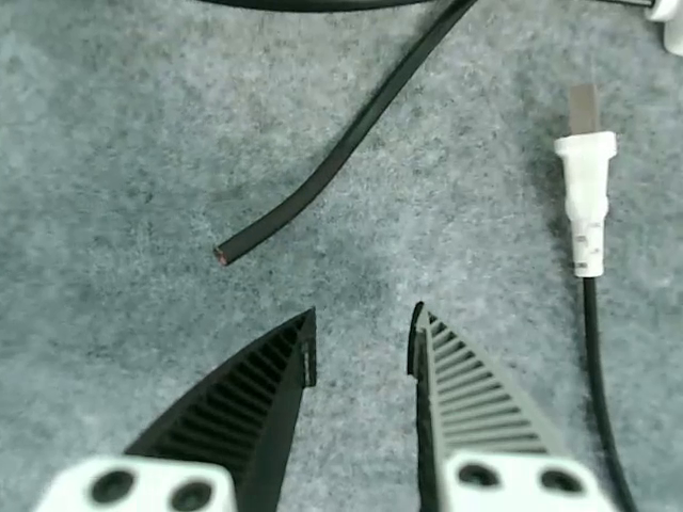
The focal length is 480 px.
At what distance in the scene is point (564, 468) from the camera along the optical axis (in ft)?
0.24

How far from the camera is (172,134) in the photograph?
0.467 feet

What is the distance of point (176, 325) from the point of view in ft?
0.45

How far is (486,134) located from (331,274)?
2.48 inches

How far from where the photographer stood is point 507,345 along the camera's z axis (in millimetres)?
139

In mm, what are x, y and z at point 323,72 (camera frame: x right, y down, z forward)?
(-5, -56, 146)

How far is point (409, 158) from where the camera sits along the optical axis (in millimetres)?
144

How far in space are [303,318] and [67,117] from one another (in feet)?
0.30

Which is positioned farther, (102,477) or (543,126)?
(543,126)

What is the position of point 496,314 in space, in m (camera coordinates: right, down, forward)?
(0.045, 0.017, 0.140)

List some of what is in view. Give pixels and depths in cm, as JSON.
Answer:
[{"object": "tabletop", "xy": [129, 160], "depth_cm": 14.1}]

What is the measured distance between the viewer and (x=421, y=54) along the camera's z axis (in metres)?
0.14

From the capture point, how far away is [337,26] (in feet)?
0.48

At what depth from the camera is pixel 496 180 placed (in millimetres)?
145

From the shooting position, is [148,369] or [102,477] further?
[148,369]

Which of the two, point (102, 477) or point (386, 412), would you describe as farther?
point (386, 412)

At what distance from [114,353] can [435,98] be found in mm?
119

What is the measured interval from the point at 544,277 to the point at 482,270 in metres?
0.02
